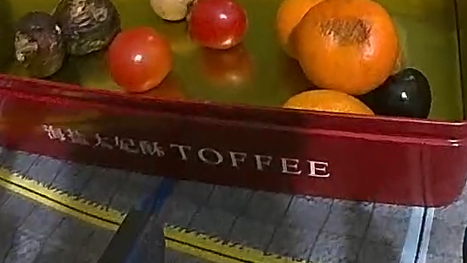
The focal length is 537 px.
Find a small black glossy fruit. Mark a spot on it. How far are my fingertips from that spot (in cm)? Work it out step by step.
Where the fingertips would meet: at (318, 228), depth ≈ 12.9 cm
Small black glossy fruit: at (400, 93), depth ≈ 21.9 cm
Ahead = object depth - fingertip depth = 21.9 - 12.9 = 9.0 cm
Right of the fingertips ≈ 3.5 cm
Down from the fingertips ≈ -3.1 cm
Total distance = √(ahead² + right² + down²) = √(9.0² + 3.5² + (-3.1)²) = 10.1 cm
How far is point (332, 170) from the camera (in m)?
0.196
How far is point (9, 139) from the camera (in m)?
0.221
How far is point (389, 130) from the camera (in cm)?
17.8
